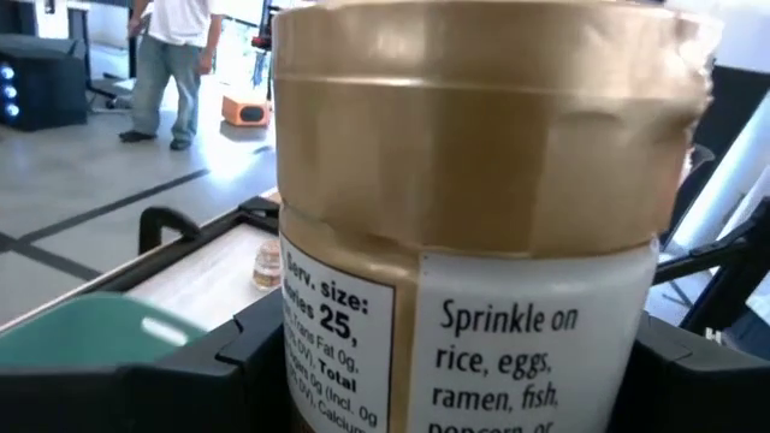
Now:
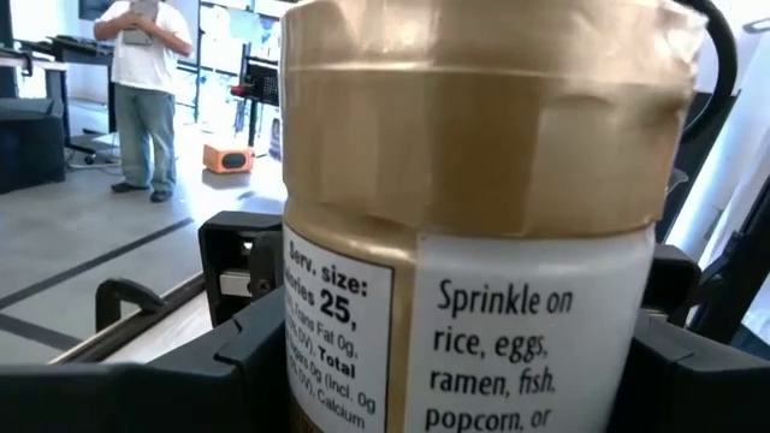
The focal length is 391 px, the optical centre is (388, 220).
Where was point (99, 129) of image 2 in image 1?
[118, 74]
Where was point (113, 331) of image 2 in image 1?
[157, 253]
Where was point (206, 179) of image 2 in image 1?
[224, 131]
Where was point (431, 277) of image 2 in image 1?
moved
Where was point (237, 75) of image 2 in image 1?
[257, 25]
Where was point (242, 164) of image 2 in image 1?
[260, 118]
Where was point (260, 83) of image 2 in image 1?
hidden
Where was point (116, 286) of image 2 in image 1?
[158, 213]
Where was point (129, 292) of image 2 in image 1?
[171, 219]
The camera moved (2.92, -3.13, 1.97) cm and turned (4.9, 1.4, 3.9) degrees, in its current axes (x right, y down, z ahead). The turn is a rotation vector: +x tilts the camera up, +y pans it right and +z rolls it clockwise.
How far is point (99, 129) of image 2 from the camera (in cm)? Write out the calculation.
Match in image 1: (118, 74)
Lens distortion: small
With the camera's turn undone = (118, 74) rotated by (-4.9, -1.4, -3.9) degrees = (103, 127)
Parallax in x = 103 − 99 = 4 px, too small to triangulate
Estimated depth ≈ 386.5 cm
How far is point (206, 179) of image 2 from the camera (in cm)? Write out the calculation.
Match in image 1: (224, 131)
Lens distortion: small
With the camera's turn undone = (224, 131) rotated by (-4.9, -1.4, -3.9) degrees = (211, 176)
Parallax in x = 211 − 206 = 5 px, too small to triangulate
Estimated depth ≈ 376.5 cm
